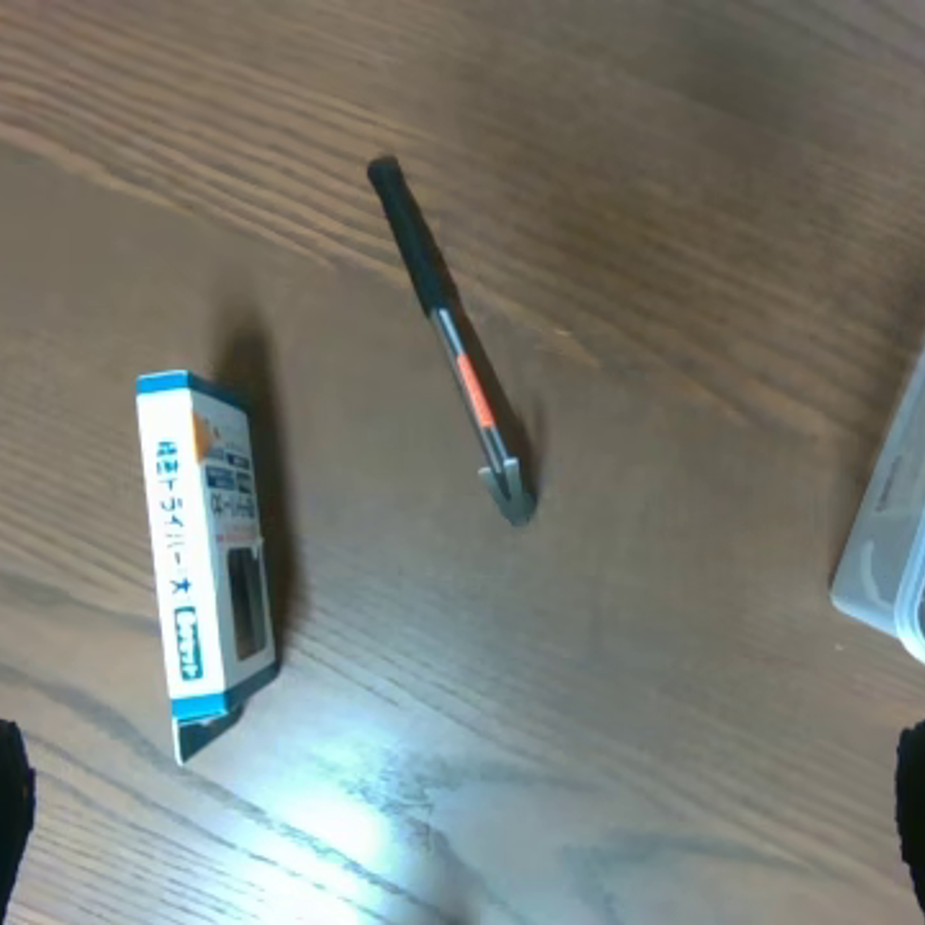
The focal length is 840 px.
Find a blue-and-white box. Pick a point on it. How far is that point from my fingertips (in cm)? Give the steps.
Where the fingertips would meet: pixel (477, 759), depth ~ 9.5 cm
Blue-and-white box: pixel (191, 414), depth ~ 32.0 cm
Forward = object depth - fingertip depth = 32.0 - 9.5 = 22.5 cm
Right of the fingertips ~ -11.2 cm
Down from the fingertips ~ -5.3 cm
Straight-line distance = sqrt(forward**2 + right**2 + down**2) = sqrt(22.5**2 + (-11.2)**2 + (-5.3)**2) = 25.7 cm
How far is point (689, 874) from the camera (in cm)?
37.9
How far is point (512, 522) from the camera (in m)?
0.389
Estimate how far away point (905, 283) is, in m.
0.400
